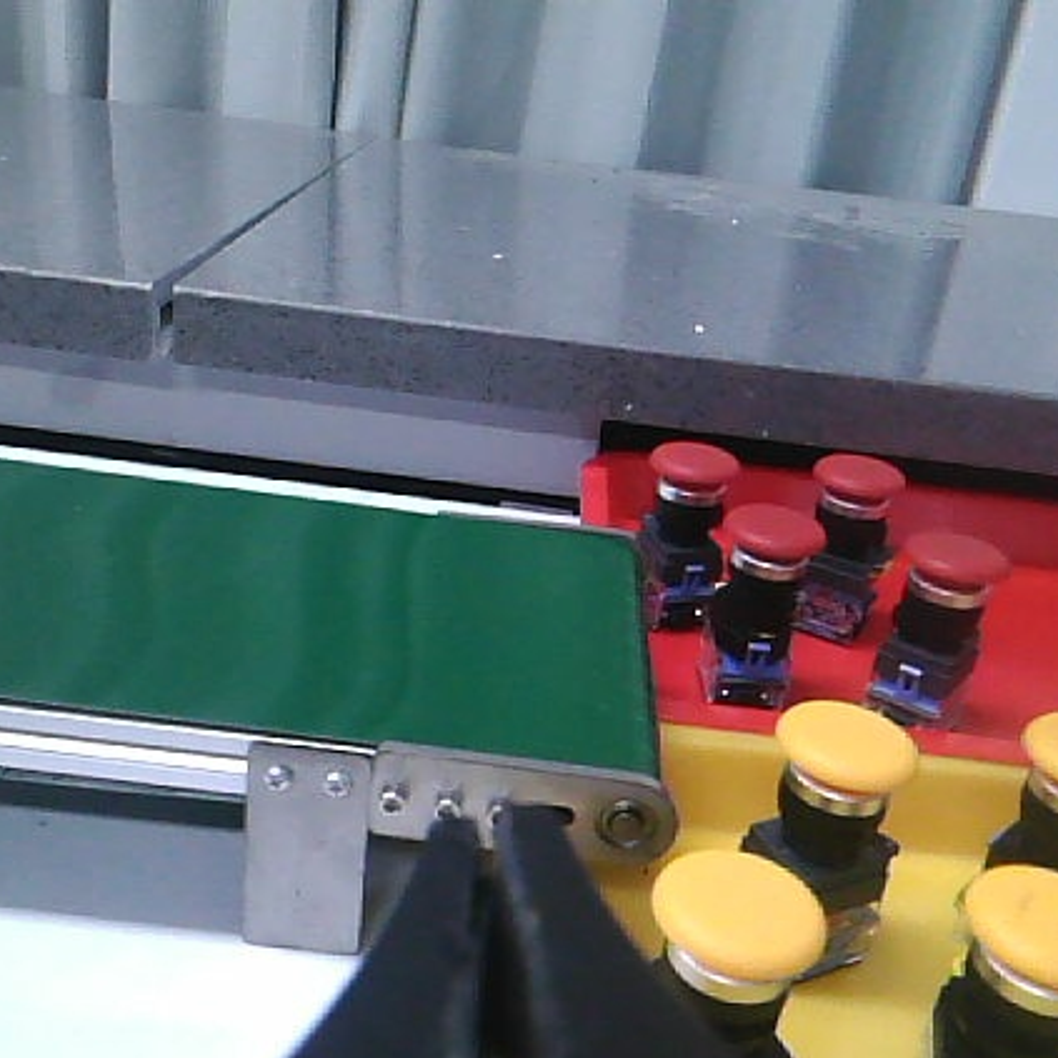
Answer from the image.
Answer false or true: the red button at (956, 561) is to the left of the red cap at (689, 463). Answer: False
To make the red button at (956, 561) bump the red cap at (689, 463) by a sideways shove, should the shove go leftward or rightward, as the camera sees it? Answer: Leftward
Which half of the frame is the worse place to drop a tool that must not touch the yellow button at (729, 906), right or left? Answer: Right
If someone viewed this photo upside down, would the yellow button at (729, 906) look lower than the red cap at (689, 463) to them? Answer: No
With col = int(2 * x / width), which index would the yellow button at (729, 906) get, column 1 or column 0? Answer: Column 1
